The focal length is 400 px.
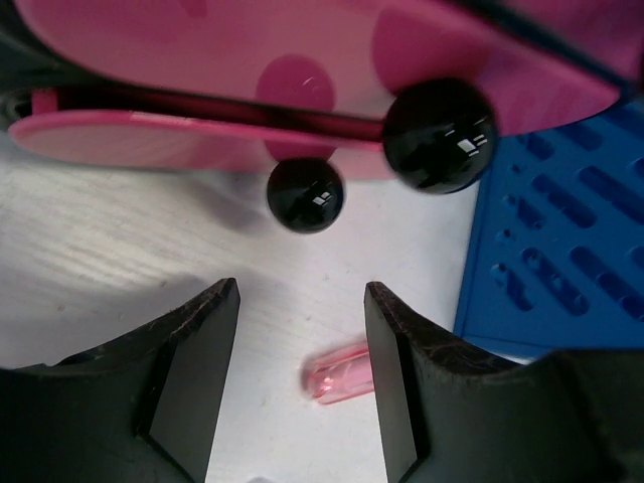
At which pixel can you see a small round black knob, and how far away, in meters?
[305, 195], 0.139 meters

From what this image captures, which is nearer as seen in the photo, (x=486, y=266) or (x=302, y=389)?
(x=302, y=389)

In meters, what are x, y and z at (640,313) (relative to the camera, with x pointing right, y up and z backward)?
(0.166, -0.035, -0.199)

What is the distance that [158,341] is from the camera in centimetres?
8.6

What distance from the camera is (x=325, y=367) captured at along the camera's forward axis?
19.0 cm

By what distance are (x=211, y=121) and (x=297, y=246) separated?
9.3 centimetres

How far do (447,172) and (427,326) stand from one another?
0.040 metres

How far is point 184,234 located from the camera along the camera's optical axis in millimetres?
158

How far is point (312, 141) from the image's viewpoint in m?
0.127

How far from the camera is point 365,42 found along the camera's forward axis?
0.268ft

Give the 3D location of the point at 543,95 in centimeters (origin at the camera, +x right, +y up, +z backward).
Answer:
(6.7, 4.4, -11.4)

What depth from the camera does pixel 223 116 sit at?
108 mm

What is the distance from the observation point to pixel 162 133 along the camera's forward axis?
108 mm

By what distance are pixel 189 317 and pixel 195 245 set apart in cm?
6.3

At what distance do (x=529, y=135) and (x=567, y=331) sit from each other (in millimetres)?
147

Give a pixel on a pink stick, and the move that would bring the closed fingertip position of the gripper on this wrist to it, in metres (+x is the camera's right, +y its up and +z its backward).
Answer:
(337, 374), offset (0.017, -0.046, -0.041)

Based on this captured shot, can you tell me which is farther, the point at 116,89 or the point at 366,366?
the point at 366,366

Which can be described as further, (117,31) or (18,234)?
(18,234)

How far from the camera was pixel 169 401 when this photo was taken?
81 mm
